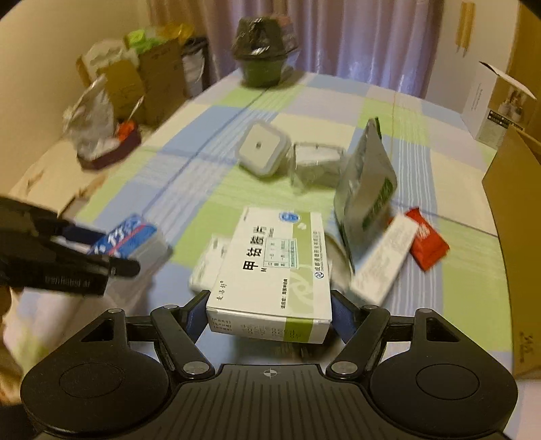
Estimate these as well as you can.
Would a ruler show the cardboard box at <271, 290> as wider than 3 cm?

Yes

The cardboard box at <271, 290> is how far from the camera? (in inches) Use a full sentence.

From the lens, the cardboard box at <271, 290> is about 5.1 in away.

